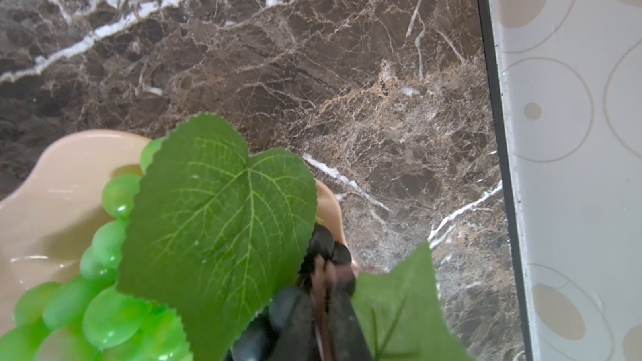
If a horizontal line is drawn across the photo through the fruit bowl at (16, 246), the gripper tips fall below it.
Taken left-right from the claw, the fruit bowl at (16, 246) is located 13.9 cm to the left.
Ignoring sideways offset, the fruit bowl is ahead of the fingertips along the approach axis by 3.2 cm.
